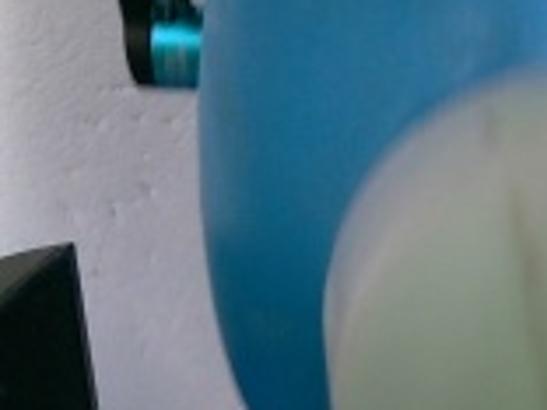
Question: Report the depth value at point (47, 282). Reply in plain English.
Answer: The range from the camera to point (47, 282) is 9.3 centimetres.

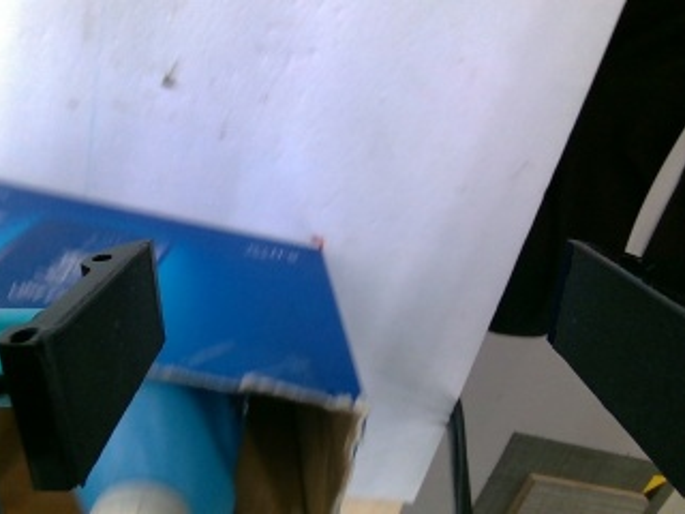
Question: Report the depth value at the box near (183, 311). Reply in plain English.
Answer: The range from the camera to the box near (183, 311) is 19.3 centimetres.

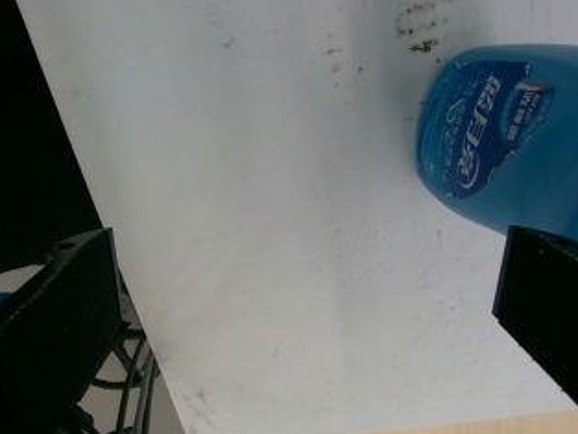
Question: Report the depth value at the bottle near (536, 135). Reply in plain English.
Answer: The range from the camera to the bottle near (536, 135) is 15.5 centimetres.

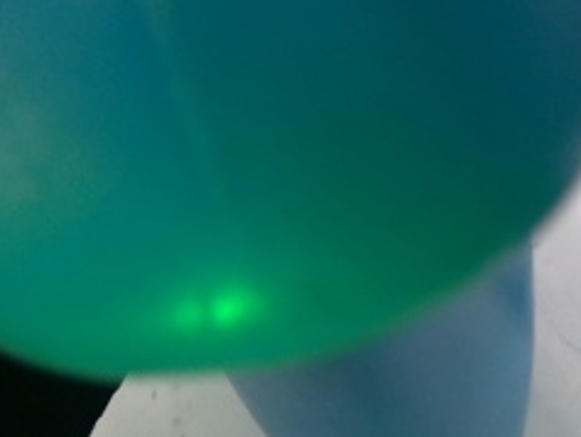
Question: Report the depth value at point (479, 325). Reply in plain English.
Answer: The range from the camera to point (479, 325) is 16.2 centimetres.

